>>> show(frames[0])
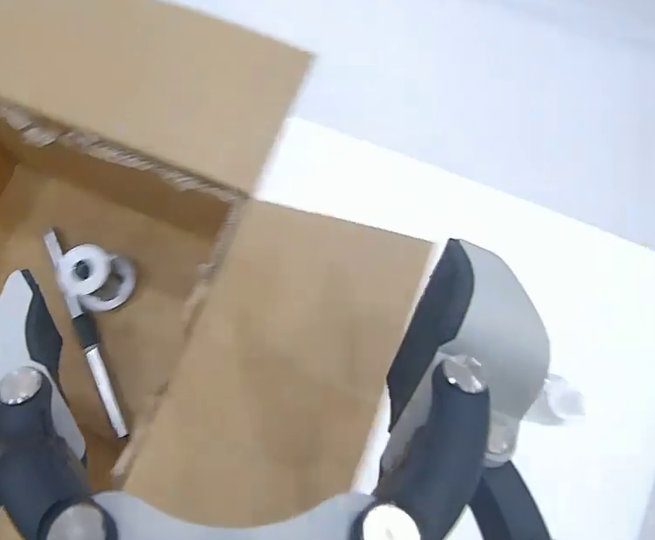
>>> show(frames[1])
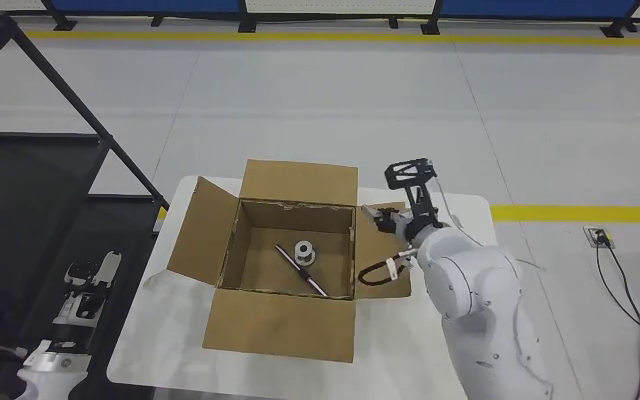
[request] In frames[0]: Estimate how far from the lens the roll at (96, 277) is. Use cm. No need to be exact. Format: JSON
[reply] {"value_cm": 34}
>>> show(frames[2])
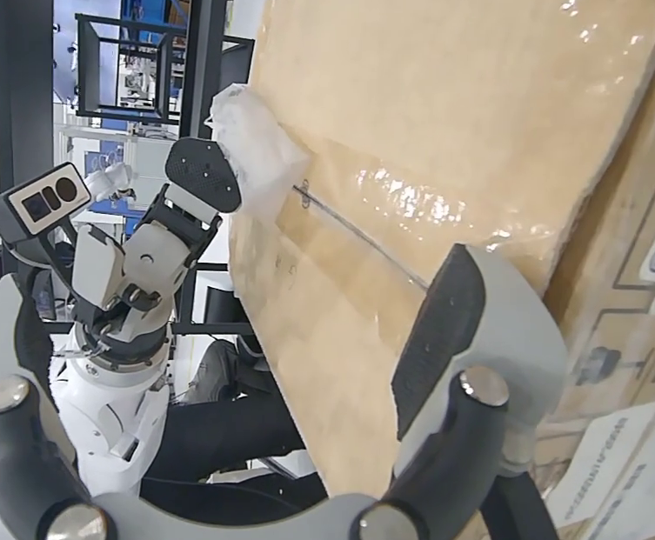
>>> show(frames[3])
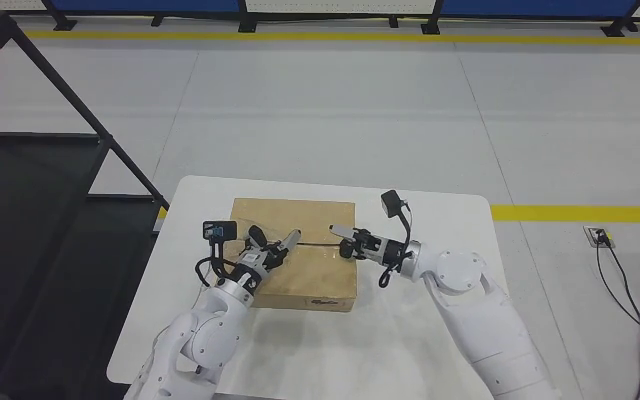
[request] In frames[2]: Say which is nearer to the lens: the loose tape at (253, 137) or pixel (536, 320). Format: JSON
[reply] {"value": "pixel (536, 320)"}
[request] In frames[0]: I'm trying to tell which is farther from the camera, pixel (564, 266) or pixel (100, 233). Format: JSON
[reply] {"value": "pixel (564, 266)"}
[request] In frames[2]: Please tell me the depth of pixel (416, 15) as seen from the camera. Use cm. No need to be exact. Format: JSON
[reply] {"value_cm": 14}
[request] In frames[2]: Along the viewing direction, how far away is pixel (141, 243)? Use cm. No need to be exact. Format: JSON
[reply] {"value_cm": 26}
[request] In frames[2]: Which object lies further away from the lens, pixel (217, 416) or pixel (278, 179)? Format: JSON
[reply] {"value": "pixel (217, 416)"}
